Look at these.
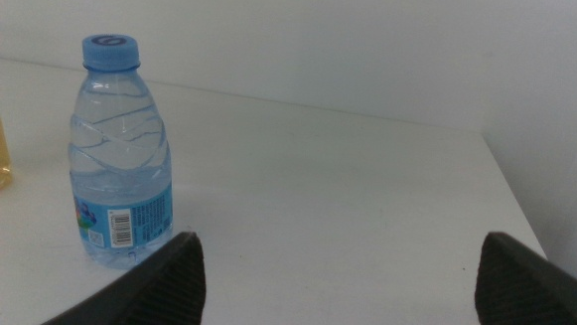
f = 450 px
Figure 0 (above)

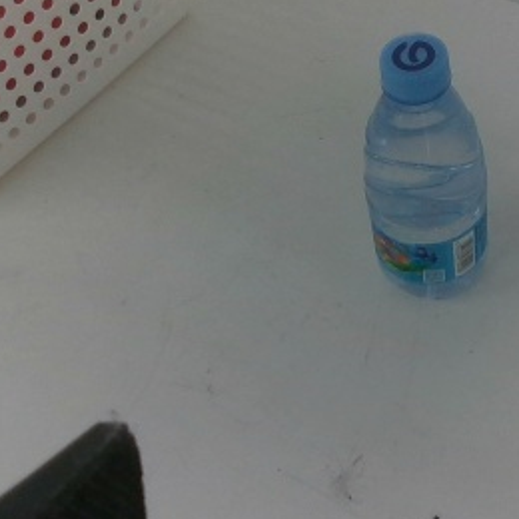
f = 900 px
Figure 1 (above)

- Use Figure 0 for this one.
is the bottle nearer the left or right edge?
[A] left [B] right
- A
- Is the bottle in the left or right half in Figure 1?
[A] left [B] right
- B
